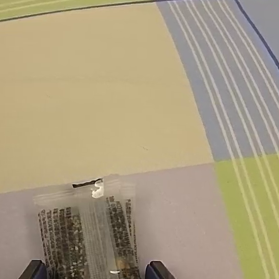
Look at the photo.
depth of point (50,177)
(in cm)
Estimated at 20.2 centimetres.

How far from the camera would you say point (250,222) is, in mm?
Approximately 187 millimetres.

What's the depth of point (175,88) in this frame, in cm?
It's 24.7 centimetres away.

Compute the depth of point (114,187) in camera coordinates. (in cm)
Its depth is about 15.8 centimetres.

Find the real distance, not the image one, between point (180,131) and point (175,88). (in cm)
3.6 centimetres

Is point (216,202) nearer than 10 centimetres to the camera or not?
No

